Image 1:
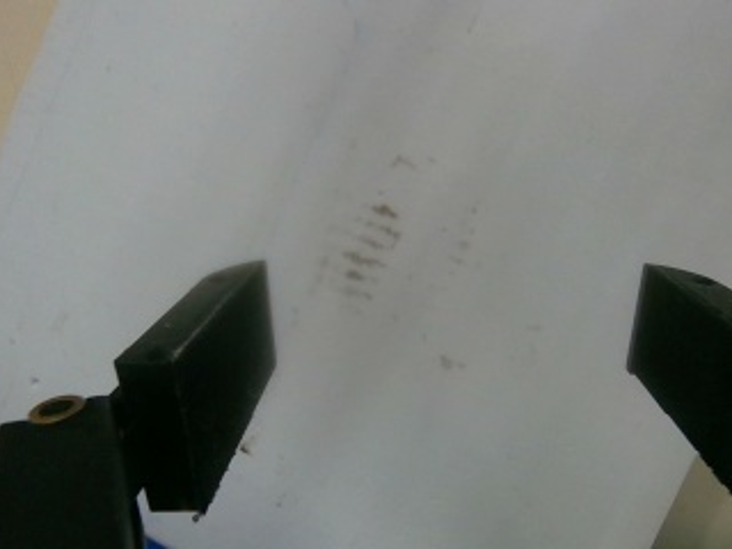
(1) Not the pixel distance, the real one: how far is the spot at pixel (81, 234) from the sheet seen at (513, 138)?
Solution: Roughly 29.4 centimetres.
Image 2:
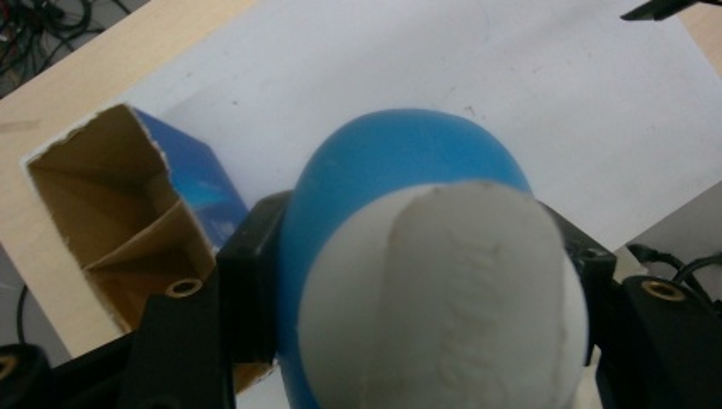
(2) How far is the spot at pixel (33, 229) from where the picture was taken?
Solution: I'd estimate 48.1 centimetres.
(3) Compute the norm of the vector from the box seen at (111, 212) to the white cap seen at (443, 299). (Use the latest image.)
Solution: About 41.2 centimetres.
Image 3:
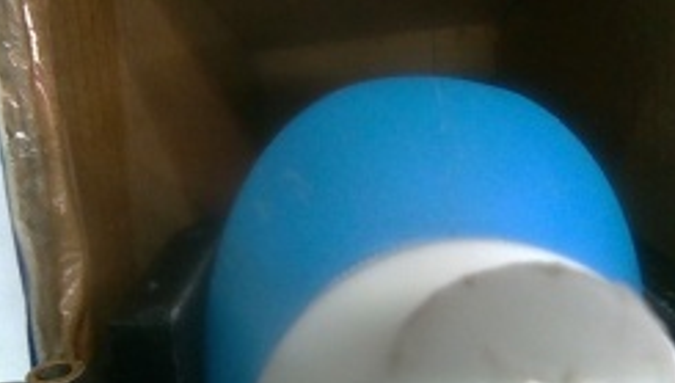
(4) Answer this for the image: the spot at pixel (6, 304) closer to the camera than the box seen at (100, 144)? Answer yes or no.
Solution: no
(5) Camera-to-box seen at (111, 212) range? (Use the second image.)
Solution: The camera is 37.2 centimetres from the box seen at (111, 212).
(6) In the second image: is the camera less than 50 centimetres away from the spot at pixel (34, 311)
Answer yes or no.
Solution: no
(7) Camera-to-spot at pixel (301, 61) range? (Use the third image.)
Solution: Roughly 23.1 centimetres.
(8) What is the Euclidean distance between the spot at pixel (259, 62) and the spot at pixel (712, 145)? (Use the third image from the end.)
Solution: I'd say 28.9 centimetres.
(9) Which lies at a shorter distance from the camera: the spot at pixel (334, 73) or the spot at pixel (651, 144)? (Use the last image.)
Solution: I'd say the spot at pixel (651, 144).
